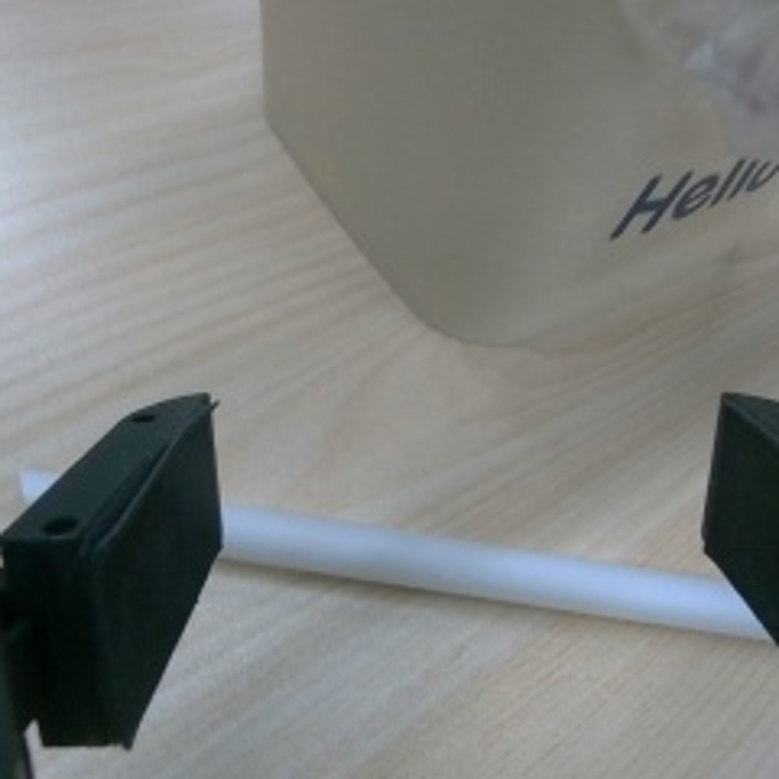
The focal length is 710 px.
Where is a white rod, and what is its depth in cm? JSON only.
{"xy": [348, 550], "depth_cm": 15.8}
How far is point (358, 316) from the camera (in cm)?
20.4
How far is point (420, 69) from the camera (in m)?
0.161
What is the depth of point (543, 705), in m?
0.150
